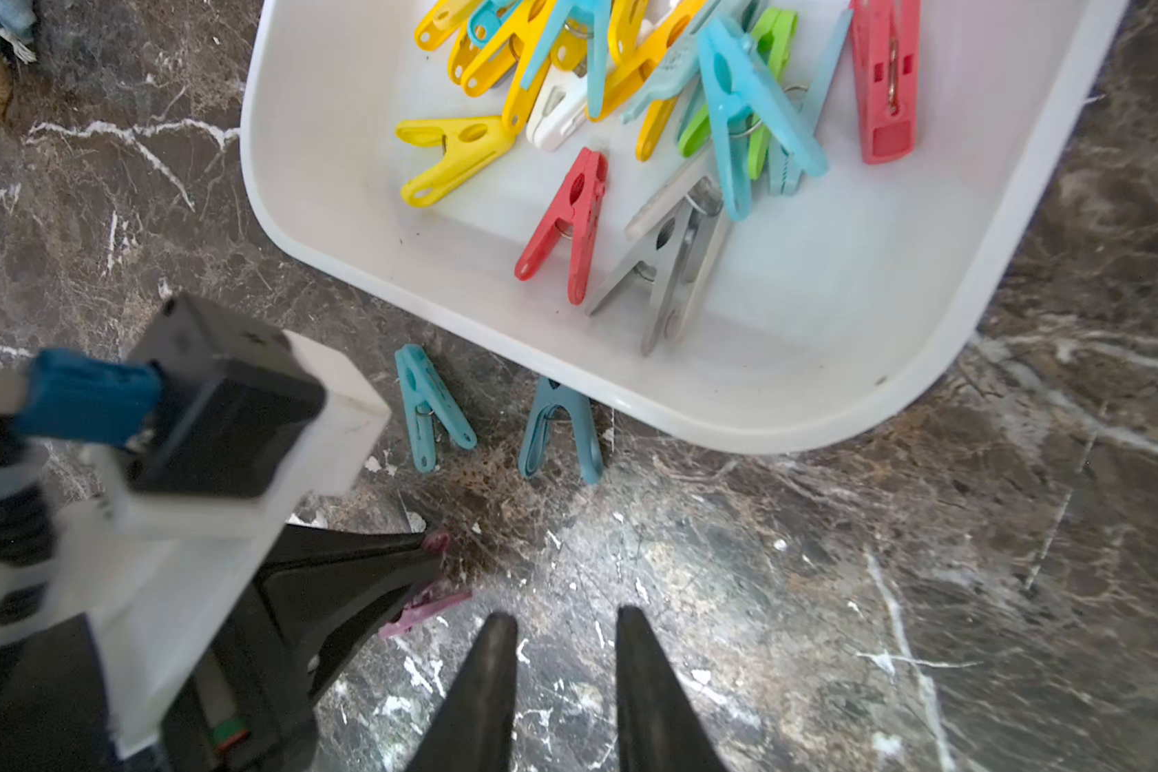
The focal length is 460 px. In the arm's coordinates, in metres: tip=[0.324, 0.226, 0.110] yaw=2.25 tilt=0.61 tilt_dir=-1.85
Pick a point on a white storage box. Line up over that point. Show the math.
White storage box: at (304, 175)
Where the gripper would land: (656, 514)
Offset right in the image ≈ -0.139 m
Offset up in the image ≈ 0.130 m
Image right, in the arm's axes = (cos(yaw), sin(yaw)) = (cos(2.25), sin(2.25)) = (-0.628, 0.778)
Image up, in the arm's axes = (-sin(yaw), cos(yaw)) = (-0.778, -0.628)
Move = offset right × image right + offset up × image up = -0.139 × (-0.628, 0.778) + 0.130 × (-0.778, -0.628) = (-0.014, -0.190) m
New position = tip + move = (0.324, 0.226) + (-0.014, -0.190) = (0.310, 0.036) m
Length of the move = √((-0.014)² + (-0.190)²) = 0.191 m
Lined up already (within 0.02 m)? 0.191 ≥ 0.02, so no
